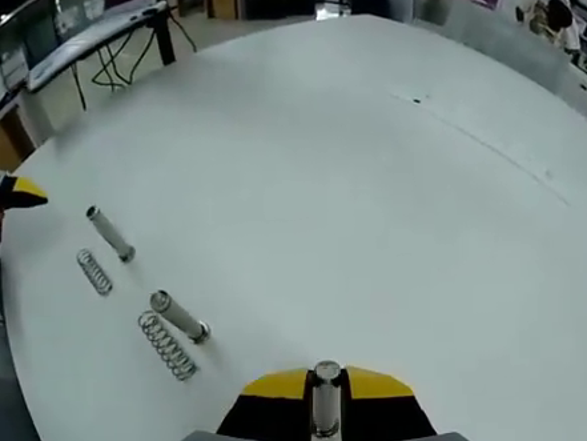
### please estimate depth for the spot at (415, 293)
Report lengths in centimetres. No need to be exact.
Close to 18 cm.

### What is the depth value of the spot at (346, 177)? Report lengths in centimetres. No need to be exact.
About 25 cm from the camera.

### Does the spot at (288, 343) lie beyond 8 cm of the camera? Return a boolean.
true

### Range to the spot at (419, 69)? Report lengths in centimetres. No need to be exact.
The depth is 45 cm.

